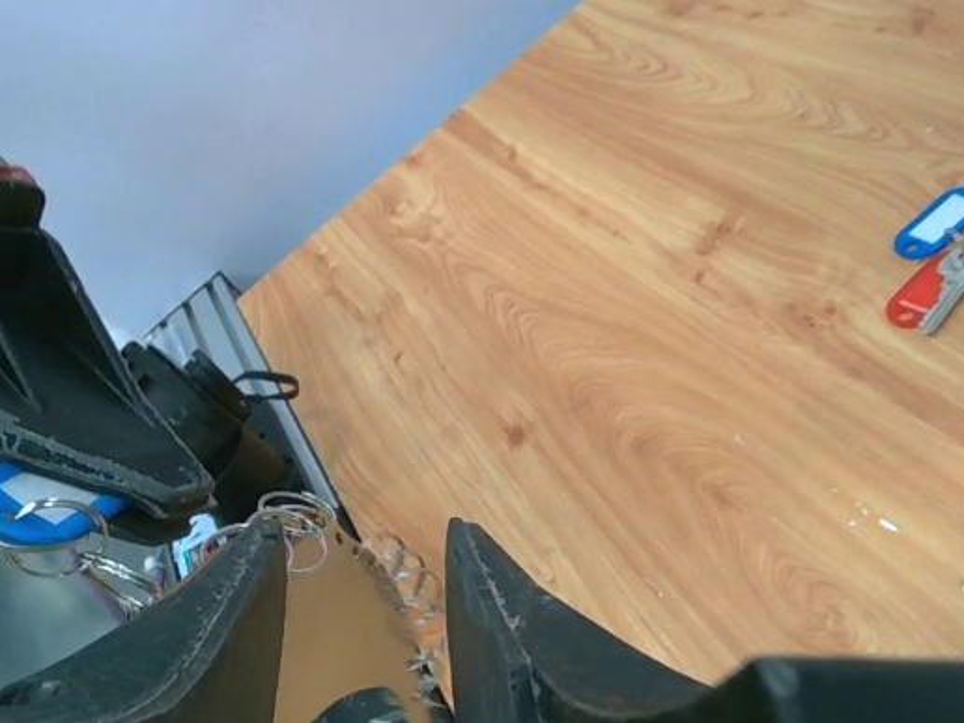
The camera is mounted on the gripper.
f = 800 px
> To get the red-tagged key at pixel (916, 297) centred in the shot as soon as possible, should the camera turn left or right?
Right.
> Counting items across the picture from one side, which side, left or right, should you count from for the blue-tagged key at pixel (8, 486) to be counted after the red-tagged key at pixel (916, 297)?
Right.
> If the photo is trimmed a little at a time from the bottom, which of the red-tagged key at pixel (916, 297) or the blue-tagged key at pixel (8, 486) gets cut off first?
The blue-tagged key.
> A scanner reads this picture one horizontal line at a time, beginning with the bottom line. Which of the red-tagged key at pixel (916, 297) or the blue-tagged key at pixel (8, 486) does it reach first?
The blue-tagged key.
> To tap the blue-tagged key at pixel (8, 486) on the edge farthest from the gripper, which edge should the gripper aim for, right or left as seen by the camera?
Left.
